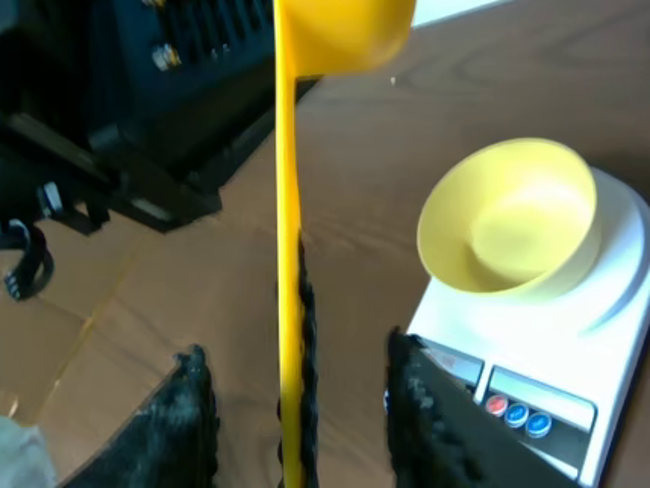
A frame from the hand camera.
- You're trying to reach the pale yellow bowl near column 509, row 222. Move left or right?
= right
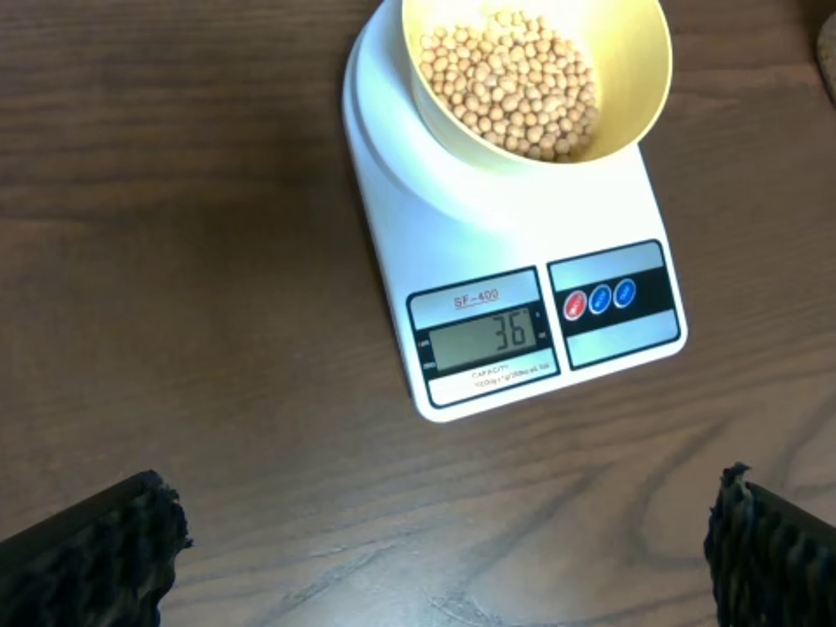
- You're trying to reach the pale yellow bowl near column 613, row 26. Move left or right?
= right
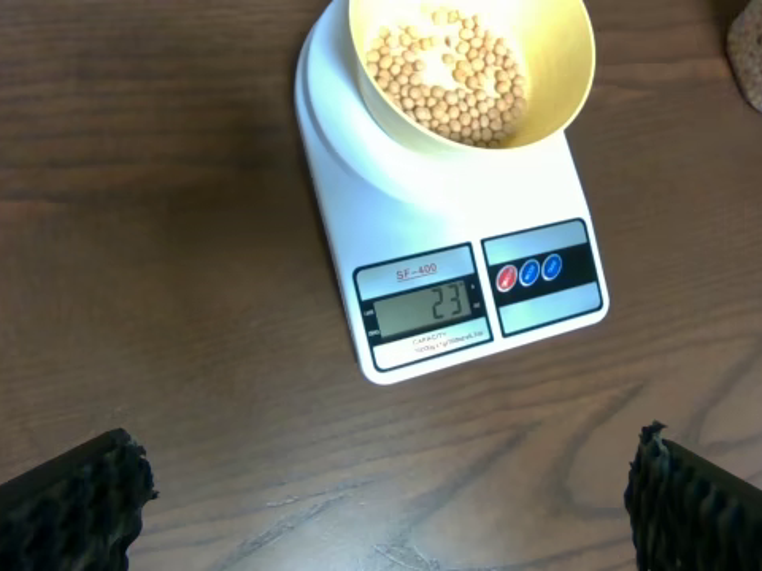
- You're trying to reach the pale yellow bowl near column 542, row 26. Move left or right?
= right
